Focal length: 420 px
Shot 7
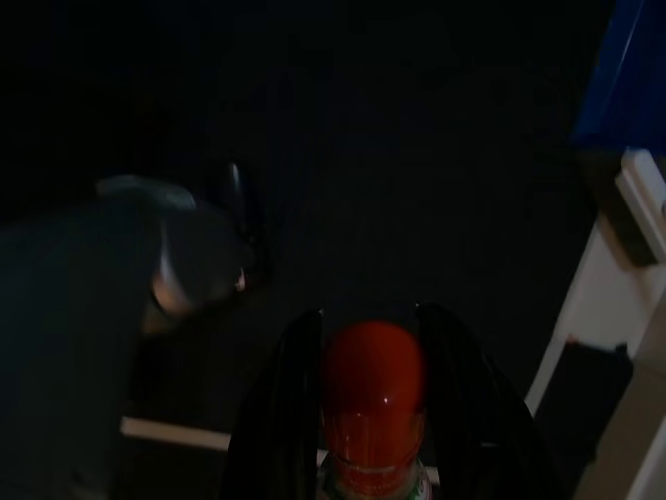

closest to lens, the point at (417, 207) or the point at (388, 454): The point at (388, 454)
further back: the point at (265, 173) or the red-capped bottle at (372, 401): The point at (265, 173)
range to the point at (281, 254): 611 millimetres
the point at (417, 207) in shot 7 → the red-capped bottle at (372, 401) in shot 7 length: 560 millimetres
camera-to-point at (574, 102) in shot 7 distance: 583 millimetres
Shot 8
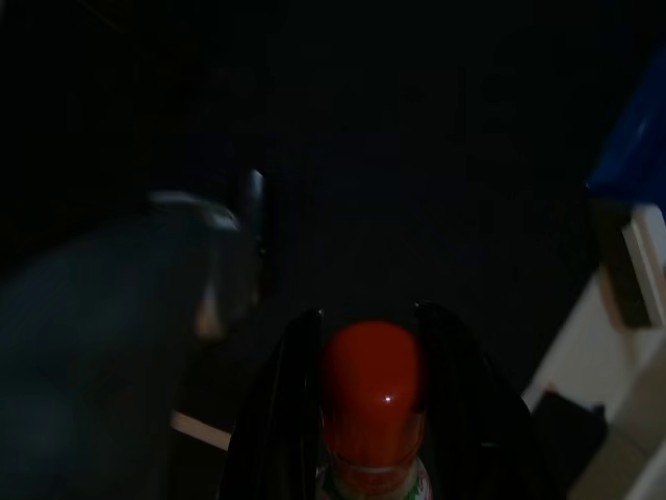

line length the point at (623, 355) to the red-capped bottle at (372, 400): 596 millimetres
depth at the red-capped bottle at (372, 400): 80 millimetres
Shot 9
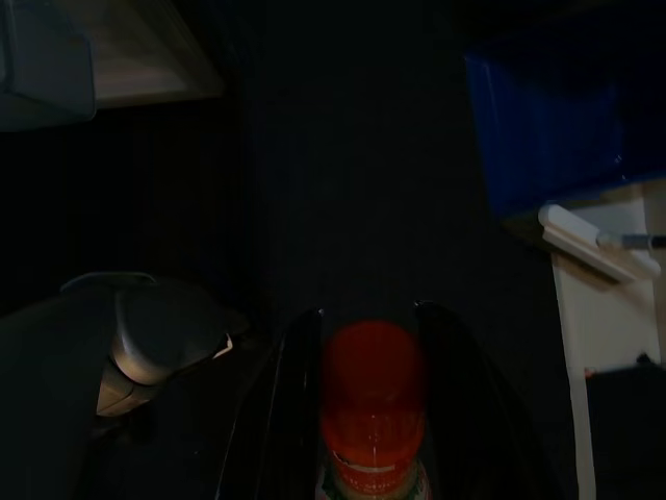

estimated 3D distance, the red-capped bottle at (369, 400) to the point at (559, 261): 556 millimetres
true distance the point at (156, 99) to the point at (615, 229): 636 millimetres
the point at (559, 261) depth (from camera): 552 millimetres
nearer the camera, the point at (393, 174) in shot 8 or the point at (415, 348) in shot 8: The point at (415, 348) in shot 8
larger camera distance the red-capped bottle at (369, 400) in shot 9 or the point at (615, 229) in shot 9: The point at (615, 229) in shot 9
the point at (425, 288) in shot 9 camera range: 605 millimetres
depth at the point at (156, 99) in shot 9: 589 millimetres
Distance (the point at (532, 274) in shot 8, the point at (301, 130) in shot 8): 375 millimetres
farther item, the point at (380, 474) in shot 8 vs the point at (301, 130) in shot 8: The point at (301, 130) in shot 8
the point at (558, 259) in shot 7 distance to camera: 649 millimetres
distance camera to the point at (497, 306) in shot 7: 653 millimetres
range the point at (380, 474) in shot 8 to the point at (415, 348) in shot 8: 31 millimetres
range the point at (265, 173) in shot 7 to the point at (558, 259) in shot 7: 465 millimetres
